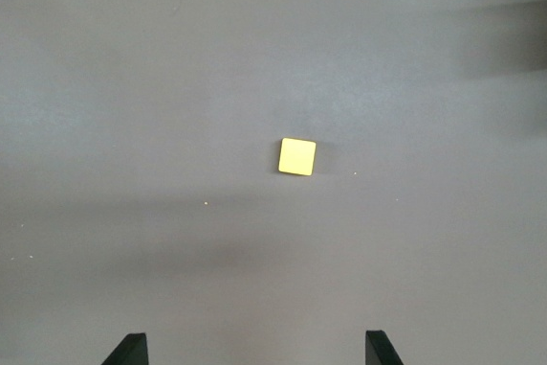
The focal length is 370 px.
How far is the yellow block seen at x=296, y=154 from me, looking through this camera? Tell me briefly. Looking through the camera, the yellow block seen at x=296, y=154 is about 0.557 meters away.
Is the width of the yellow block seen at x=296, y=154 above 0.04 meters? yes
